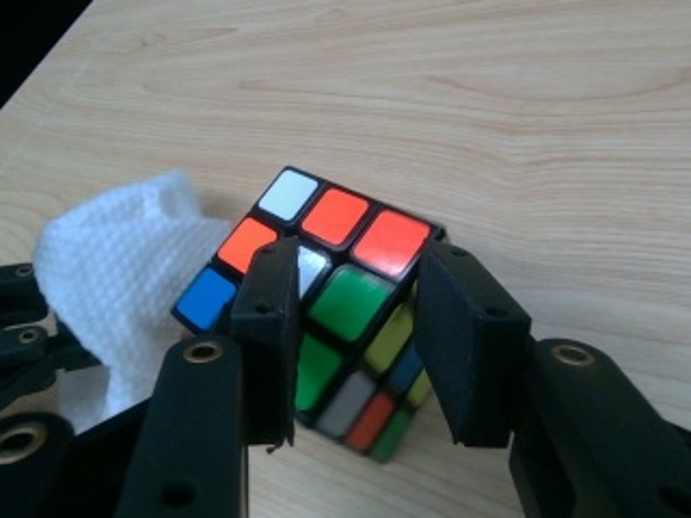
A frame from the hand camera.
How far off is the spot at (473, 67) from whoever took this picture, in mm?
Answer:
215 mm
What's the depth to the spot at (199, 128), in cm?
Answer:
26.8 cm
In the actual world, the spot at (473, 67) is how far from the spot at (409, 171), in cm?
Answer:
6.2 cm
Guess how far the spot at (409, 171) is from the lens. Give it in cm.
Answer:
19.7 cm
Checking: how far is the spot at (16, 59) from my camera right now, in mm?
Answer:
442 mm
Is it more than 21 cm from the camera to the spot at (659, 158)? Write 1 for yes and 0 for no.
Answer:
0
